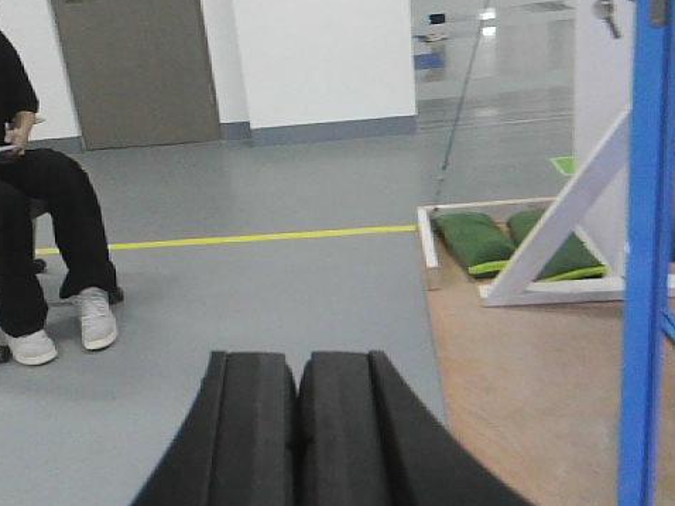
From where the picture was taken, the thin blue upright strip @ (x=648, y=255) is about 97.9 centimetres away.
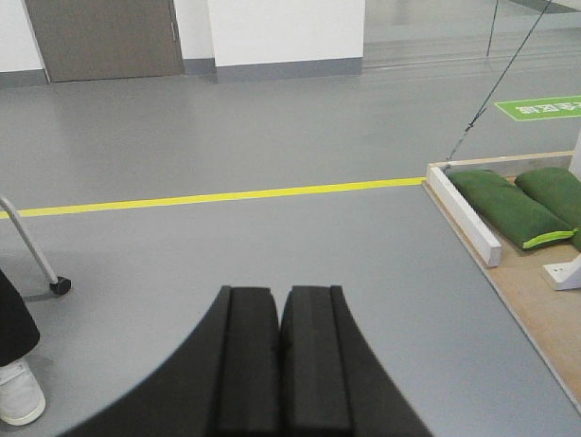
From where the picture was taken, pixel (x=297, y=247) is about 156.2 centimetres away.
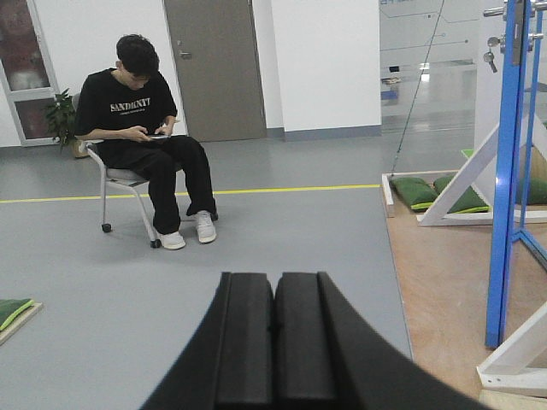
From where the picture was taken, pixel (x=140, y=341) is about 160.6 centimetres away.
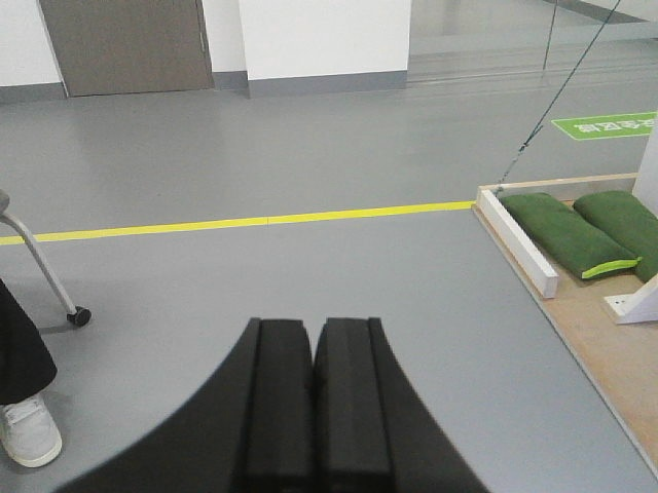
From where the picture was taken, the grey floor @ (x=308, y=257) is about 165.3 centimetres away.
